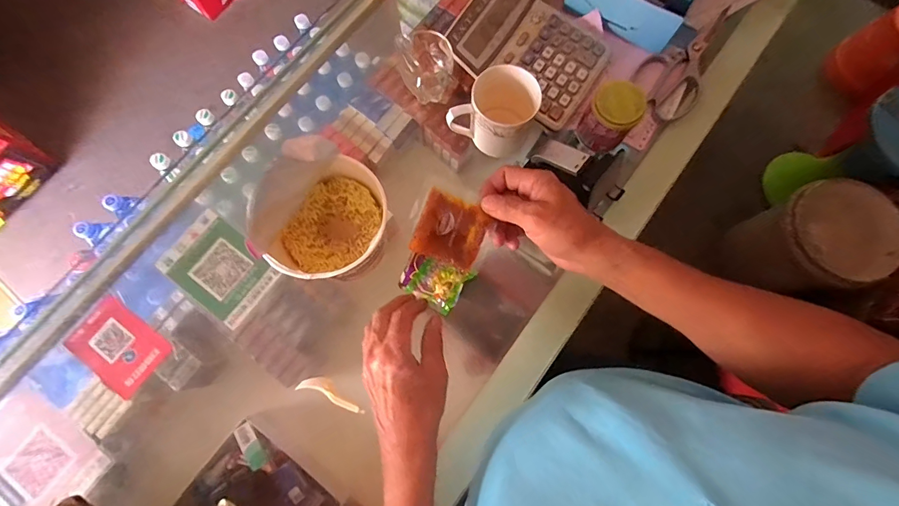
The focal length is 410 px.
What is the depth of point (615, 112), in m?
0.494
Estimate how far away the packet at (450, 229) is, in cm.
41.5
